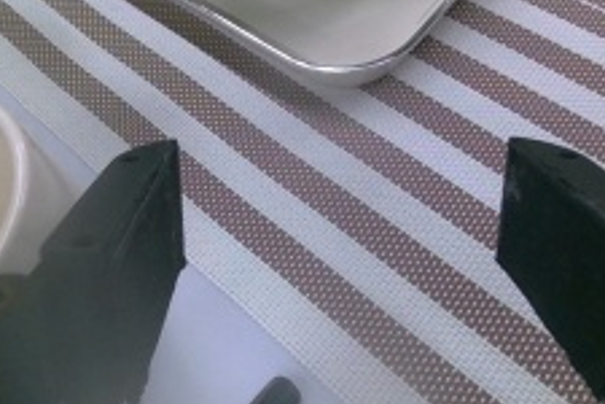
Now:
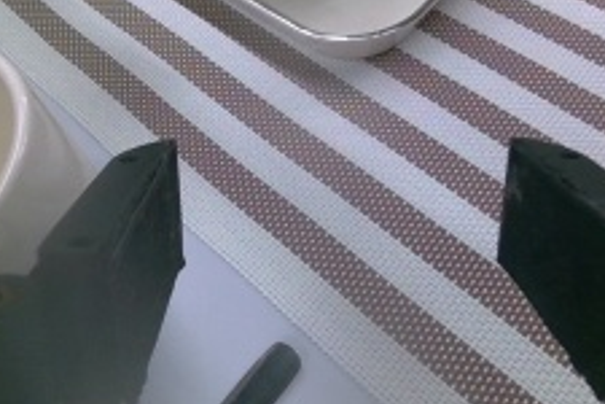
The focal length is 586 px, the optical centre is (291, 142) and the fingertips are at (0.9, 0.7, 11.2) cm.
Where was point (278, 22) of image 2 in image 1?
[274, 54]
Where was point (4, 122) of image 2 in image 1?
[3, 173]
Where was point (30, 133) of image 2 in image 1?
[29, 179]
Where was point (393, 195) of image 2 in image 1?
[387, 222]
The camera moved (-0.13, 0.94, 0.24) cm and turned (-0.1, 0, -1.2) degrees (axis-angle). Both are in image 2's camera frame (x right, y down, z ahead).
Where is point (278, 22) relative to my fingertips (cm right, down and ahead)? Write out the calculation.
Same point in image 1: (274, 54)
Lens distortion: small
With the camera's turn undone = (274, 54) rotated by (0.1, 0, 1.2) degrees = (276, 53)
Shift in y = 53 - 22 = 31 px
Pixels from centre = 53 - 142 = -89 px
Depth = (focal length · move down - pixels from centre · move ahead) / shift = (586 · 0.94 - (-89) · 0.24) / 31 = (550.84 - (-21.36)) / 31 = 572.2 / 31 = 18.5 cm
Right of the camera = (x - centre x) · depth / focal length = (278 - 291) · 18.5 / 586 = -0.4 cm
Down from the camera = (y - centre y) · depth / focal length = (22 - 142) · 18.5 / 586 = -3.8 cm
Offset = (right, down, depth) - fingertips = (-0.4, -3.8, 18.5) - (0.9, 0.7, 11.2) = (-1.3, -4.5, 7.3) cm
If I closed now, would that point be between the fingertips? no
